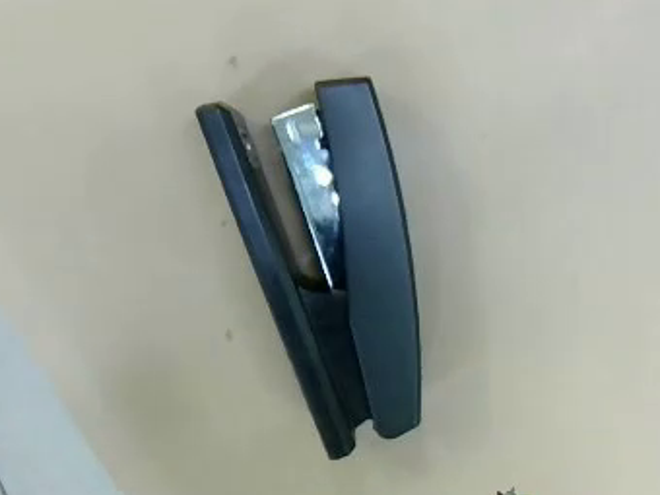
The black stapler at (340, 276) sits 21.6 cm from the camera.
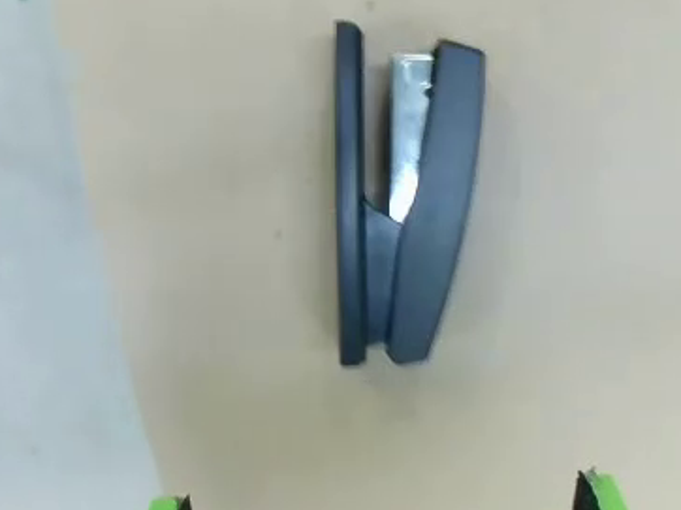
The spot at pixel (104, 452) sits 124.0 cm from the camera.
